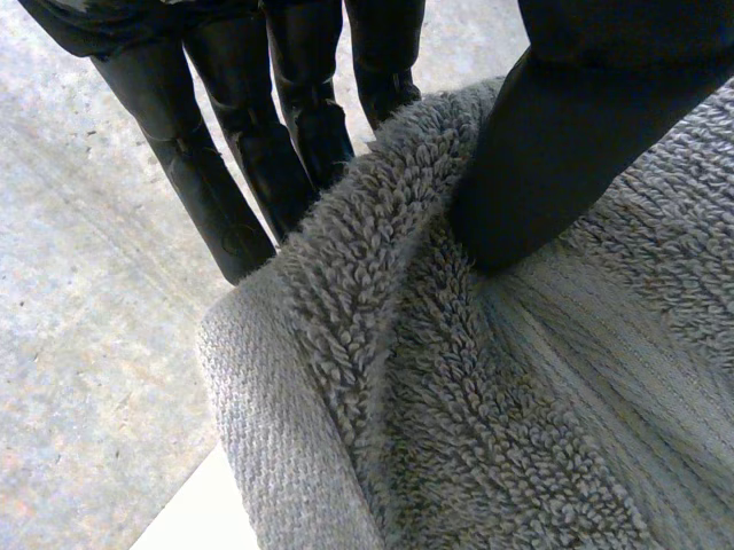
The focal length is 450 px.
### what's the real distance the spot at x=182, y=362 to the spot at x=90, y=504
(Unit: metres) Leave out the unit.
0.209

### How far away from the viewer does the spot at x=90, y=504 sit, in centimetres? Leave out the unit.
58.0

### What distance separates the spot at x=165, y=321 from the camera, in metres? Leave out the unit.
0.637

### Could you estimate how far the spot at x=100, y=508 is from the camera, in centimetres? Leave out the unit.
58.5

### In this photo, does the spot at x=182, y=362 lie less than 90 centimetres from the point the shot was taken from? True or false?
true

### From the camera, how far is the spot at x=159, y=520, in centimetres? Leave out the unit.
60.2

